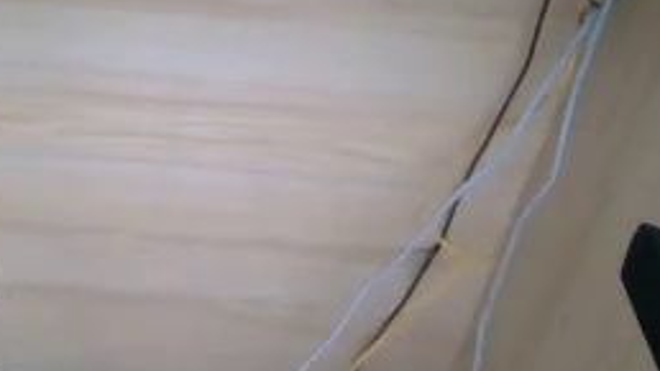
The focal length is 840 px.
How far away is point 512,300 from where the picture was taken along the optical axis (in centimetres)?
107.6

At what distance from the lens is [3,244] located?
1101 millimetres

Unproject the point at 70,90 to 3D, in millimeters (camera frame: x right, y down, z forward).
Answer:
(-290, -105, 958)

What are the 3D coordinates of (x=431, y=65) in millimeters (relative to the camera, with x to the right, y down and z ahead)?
(108, -127, 965)

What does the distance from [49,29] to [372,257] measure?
49.5 centimetres

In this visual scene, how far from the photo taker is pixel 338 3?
3.009ft

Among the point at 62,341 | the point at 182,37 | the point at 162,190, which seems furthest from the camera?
the point at 62,341

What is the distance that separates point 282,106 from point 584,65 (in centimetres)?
32.1

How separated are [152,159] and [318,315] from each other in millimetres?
347

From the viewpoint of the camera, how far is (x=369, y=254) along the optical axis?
1.14 meters

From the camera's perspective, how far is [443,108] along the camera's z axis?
1003 millimetres

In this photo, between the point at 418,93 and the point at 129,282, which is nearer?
the point at 418,93

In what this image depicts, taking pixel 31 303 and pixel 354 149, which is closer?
pixel 354 149

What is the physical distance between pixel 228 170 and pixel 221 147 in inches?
1.41

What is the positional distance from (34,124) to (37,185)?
94mm

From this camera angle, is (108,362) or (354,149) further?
(108,362)

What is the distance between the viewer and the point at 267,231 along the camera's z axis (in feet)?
3.63

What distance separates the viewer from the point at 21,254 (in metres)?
1.11

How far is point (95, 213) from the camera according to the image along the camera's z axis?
1.07 meters

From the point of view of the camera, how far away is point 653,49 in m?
0.83

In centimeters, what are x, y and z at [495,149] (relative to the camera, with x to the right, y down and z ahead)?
(19.0, -3.8, 103.1)

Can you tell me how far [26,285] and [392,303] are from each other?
1.668 feet

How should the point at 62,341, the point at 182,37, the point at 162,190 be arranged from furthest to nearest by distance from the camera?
the point at 62,341
the point at 162,190
the point at 182,37
